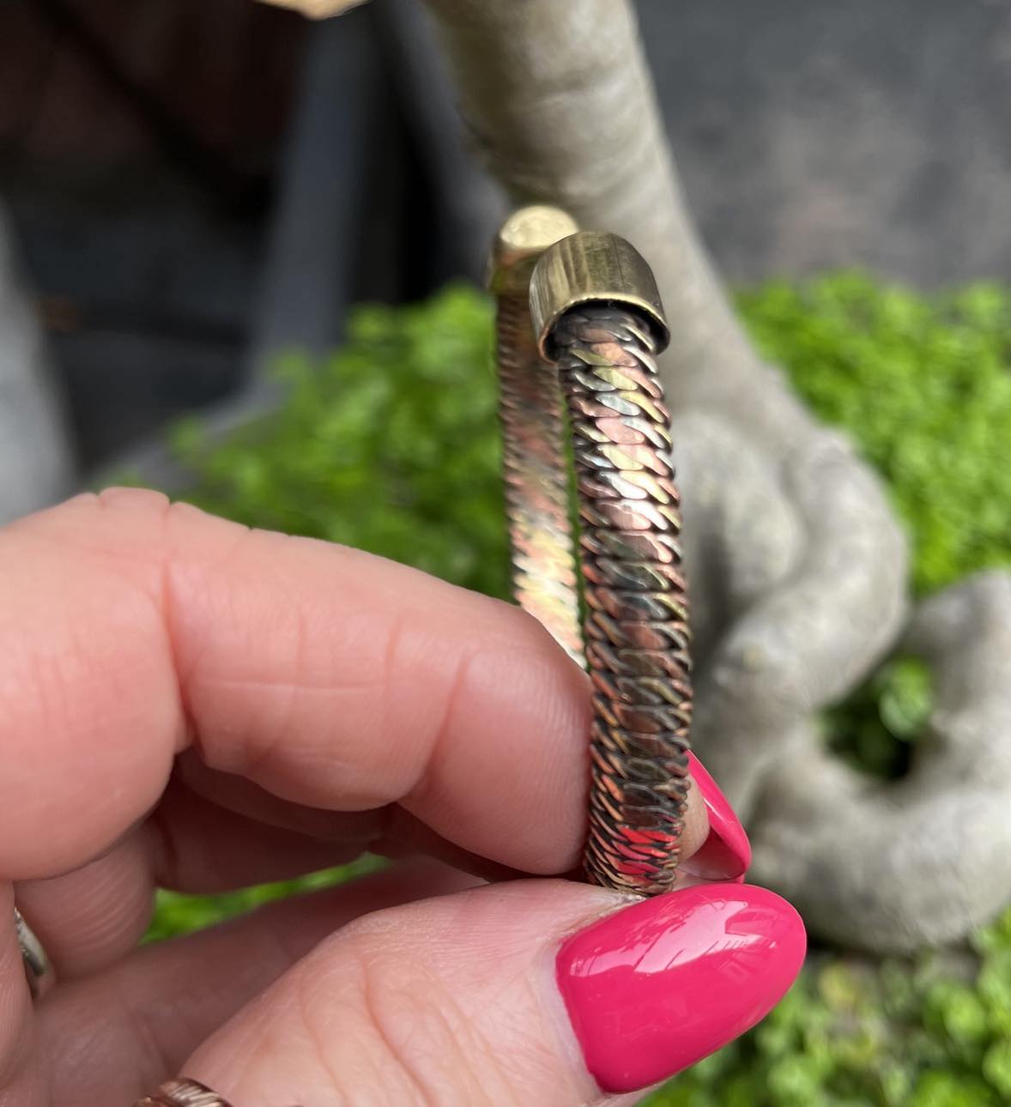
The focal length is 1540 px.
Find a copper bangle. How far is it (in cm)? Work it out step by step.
Location: (619, 512)
Edges: (558, 214), (652, 889)
Apparent span = sqrt((652 - 558)^2 + (889 - 214)^2) = 682 px
True span: about 5.6 cm
Distance = focal length * true span / apparent span = 1540 * 5.6 / 682 = 12.6 cm
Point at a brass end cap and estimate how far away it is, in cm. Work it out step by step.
Location: (594, 285)
Edges: (530, 281), (656, 288)
Apparent span = sqrt((656 - 530)^2 + (288 - 281)^2) = 126 px
True span: about 1.0 cm
Distance = focal length * true span / apparent span = 1540 * 1.0 / 126 = 12.2 cm
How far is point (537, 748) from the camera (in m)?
0.142
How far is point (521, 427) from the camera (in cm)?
16.1
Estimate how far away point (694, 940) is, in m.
0.130
